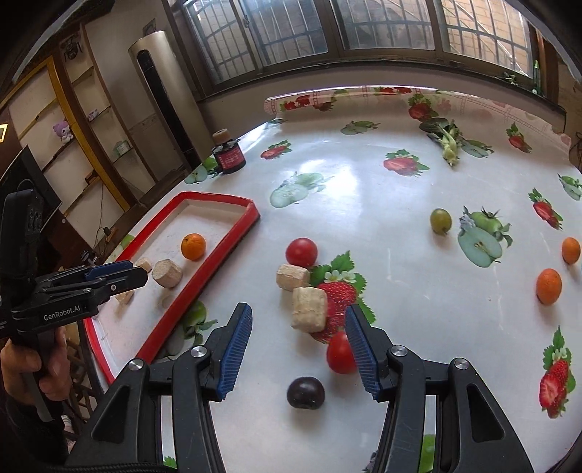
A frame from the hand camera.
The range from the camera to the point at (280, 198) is 12.8 in.
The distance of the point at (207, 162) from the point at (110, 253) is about 59.8 in.
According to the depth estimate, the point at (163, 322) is 7.7 in from the camera.
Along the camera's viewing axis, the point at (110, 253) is 51.1 in out.
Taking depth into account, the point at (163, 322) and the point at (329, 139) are 17.2 in apart.
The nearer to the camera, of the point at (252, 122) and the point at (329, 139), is the point at (329, 139).
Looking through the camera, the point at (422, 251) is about 8.1 in away.
